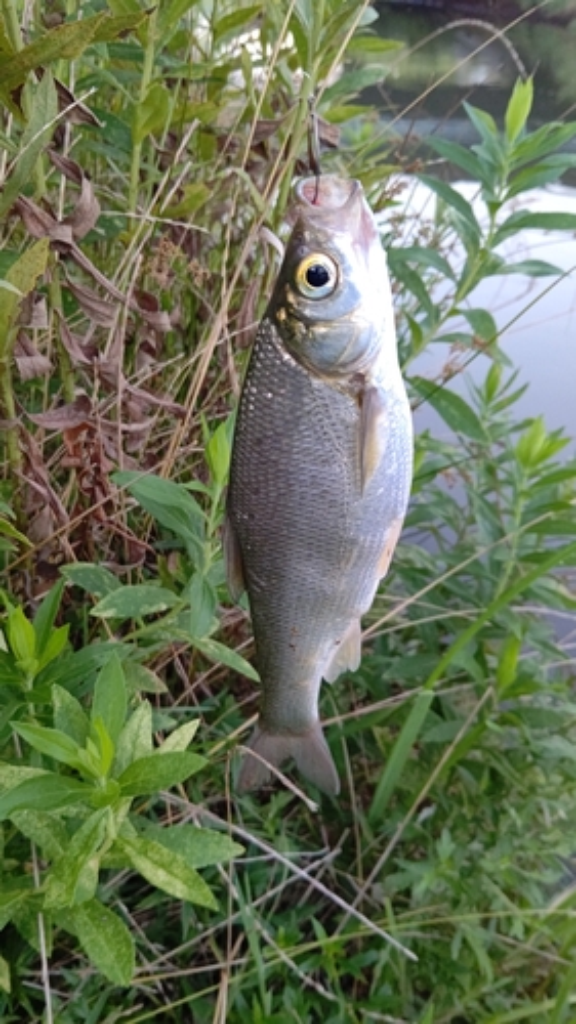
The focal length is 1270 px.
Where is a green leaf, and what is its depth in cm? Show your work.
Location: (76, 863)
Edge pixels: (54, 908), (105, 807)
Size in the image = sqrt((105 - 54)^2 + (908 - 807)^2) = 113 px
Real size ≈ 4.2 cm
Depth = focal length * real size / size in the image = 1270 * 4.2 / 113 = 47.2 cm
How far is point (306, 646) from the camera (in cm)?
55.5
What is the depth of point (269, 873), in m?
0.69
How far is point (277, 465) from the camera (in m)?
0.51
